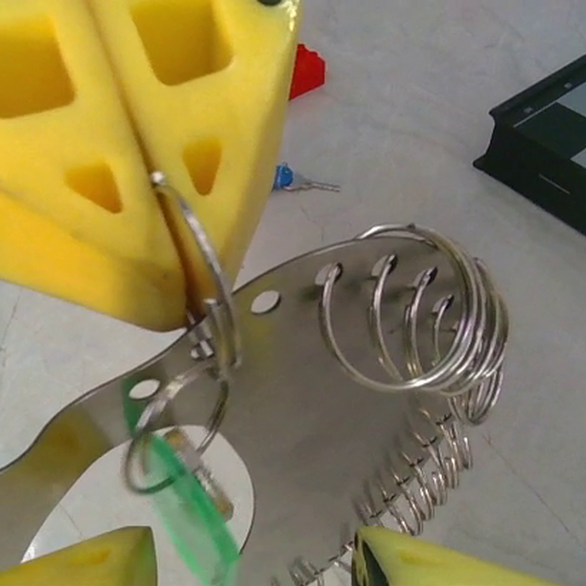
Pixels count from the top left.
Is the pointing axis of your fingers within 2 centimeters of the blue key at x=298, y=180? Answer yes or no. no
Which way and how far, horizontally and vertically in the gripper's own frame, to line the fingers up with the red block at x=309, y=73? right: 47 millimeters and up: 70 millimeters
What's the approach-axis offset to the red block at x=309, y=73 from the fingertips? 422 millimeters
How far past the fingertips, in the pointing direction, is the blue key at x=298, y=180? 334 millimeters
